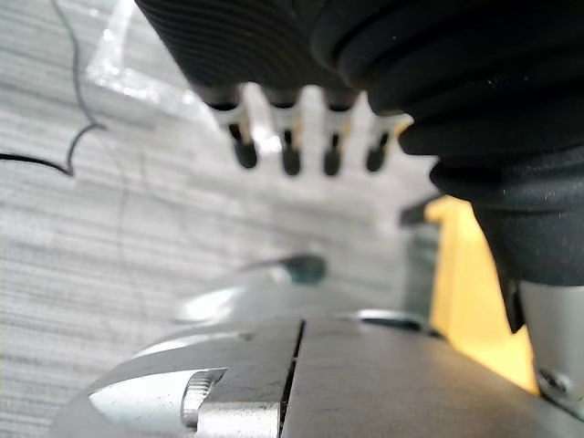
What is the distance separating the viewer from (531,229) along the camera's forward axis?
0.07 metres

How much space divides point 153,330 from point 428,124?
525 mm

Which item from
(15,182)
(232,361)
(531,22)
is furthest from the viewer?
(15,182)

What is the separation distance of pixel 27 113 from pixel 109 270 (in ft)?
1.03

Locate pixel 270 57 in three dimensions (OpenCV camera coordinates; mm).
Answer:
(-11, -64, 103)

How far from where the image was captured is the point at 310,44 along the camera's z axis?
0.09 meters

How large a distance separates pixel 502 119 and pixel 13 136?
68.9 cm

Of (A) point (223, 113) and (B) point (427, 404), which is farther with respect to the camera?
(A) point (223, 113)

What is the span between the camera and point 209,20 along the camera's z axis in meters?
0.09

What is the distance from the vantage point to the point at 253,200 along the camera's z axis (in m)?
0.54

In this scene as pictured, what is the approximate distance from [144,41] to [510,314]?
70.2 centimetres

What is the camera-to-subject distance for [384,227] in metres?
0.59

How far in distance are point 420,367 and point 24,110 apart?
2.290 ft

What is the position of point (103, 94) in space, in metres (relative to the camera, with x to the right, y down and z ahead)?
(-0.365, -0.246, 0.507)

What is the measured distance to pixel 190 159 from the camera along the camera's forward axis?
0.53 meters

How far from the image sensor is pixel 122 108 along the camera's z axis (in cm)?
51.1

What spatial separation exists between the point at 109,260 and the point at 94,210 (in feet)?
0.30

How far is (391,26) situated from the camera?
68 millimetres

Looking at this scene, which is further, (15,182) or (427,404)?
(15,182)

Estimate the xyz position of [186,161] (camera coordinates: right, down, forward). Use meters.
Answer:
(-0.217, -0.125, 0.524)

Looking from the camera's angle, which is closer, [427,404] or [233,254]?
[427,404]

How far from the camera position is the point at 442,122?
0.256 ft

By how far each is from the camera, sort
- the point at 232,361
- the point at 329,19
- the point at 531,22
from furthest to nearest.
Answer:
the point at 232,361 → the point at 329,19 → the point at 531,22
